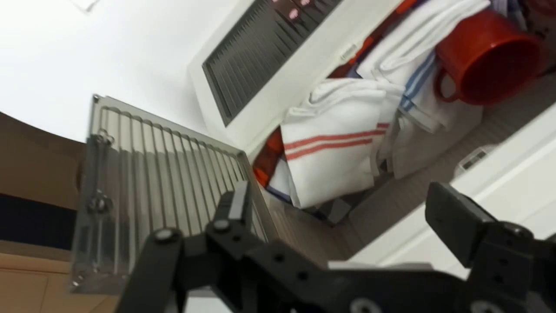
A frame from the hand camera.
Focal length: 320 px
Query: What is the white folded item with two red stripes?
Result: A cloth, likely a kitchen towel
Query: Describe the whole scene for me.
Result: A tilted view looks down past black gripper parts at a white surface and an open space holding folded cloths and a mug. A metal rack with parallel bars is on the left, and a white panel with a dark ribbed section is near the top.
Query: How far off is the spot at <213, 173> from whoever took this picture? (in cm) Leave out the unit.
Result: 36.0
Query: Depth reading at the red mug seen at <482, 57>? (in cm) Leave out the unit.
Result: 37.8
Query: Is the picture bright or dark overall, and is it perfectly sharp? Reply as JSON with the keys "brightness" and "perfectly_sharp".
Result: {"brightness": "bright", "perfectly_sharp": false}
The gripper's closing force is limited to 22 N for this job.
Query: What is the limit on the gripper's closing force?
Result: 22 N
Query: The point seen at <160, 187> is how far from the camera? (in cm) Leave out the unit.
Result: 29.3
